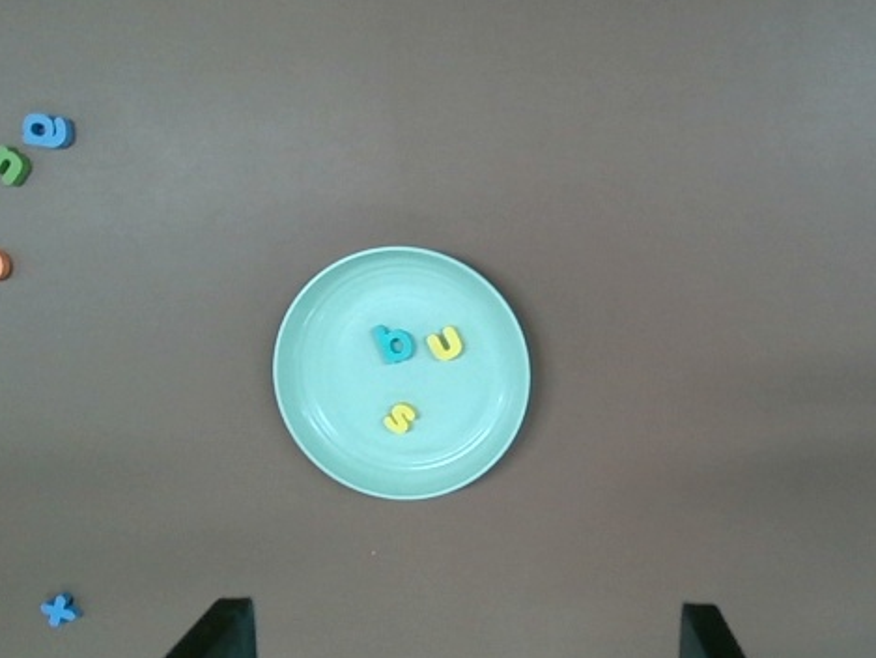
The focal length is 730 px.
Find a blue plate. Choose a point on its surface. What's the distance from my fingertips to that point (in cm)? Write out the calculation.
Where the fingertips would meet: pixel (474, 619), depth ≈ 16.4 cm
Blue plate: pixel (344, 372), depth ≈ 57.6 cm
Ahead = object depth − fingertip depth = 57.6 − 16.4 = 41.2 cm
Right of the fingertips ≈ -13.0 cm
Down from the fingertips ≈ -4.6 cm
Straight-line distance = √(ahead² + right² + down²) = √(41.2² + (-13.0)² + (-4.6)²) = 43.4 cm
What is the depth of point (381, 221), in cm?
56.1
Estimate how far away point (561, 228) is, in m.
0.559
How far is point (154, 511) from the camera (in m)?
0.607
